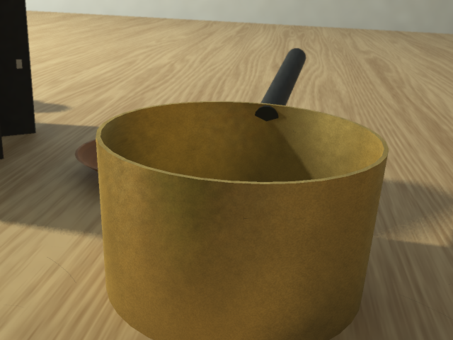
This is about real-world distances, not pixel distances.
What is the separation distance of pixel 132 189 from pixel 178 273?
5.6 centimetres

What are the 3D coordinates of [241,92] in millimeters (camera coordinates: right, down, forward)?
(31, -158, 1087)

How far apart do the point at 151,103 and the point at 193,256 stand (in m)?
0.69

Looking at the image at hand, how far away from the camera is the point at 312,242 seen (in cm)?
30.4

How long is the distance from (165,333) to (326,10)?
8.793 feet

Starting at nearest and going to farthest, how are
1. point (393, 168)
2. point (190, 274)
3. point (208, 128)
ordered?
1. point (190, 274)
2. point (208, 128)
3. point (393, 168)

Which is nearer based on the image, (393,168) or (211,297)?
(211,297)

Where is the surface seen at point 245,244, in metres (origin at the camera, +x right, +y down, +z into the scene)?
(0.011, 0.041, 0.295)

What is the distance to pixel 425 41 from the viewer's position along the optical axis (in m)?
2.29

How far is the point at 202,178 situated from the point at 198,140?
0.618 ft

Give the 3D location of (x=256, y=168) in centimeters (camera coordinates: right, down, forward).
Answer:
(2.7, -0.1, 48.4)

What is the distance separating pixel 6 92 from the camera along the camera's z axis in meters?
0.71

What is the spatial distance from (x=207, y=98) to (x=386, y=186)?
1.587 feet

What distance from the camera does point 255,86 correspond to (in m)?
1.15

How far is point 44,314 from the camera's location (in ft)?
1.17

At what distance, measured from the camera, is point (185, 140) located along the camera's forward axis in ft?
1.53

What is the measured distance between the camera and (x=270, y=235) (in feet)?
0.97

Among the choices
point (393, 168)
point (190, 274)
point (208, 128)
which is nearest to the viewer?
point (190, 274)

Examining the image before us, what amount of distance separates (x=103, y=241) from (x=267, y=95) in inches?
8.15

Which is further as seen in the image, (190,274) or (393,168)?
(393,168)

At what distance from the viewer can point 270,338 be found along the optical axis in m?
0.32

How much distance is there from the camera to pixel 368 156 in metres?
0.40
